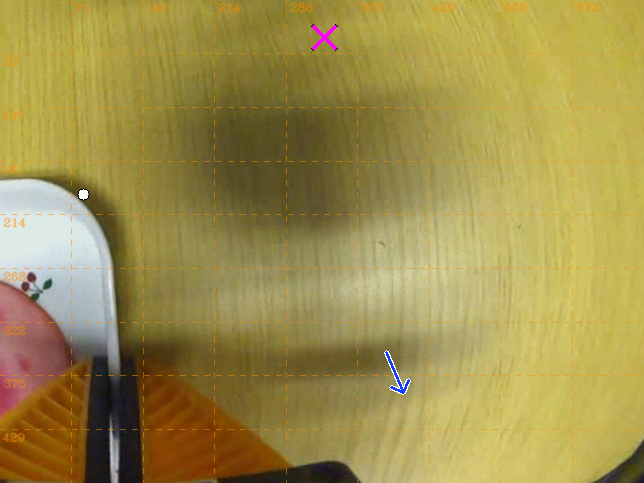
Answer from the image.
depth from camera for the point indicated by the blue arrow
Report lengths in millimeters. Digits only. 166
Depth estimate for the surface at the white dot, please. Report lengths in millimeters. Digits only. 145
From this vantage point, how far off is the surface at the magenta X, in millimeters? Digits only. 145
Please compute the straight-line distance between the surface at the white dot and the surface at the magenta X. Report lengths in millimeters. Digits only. 110
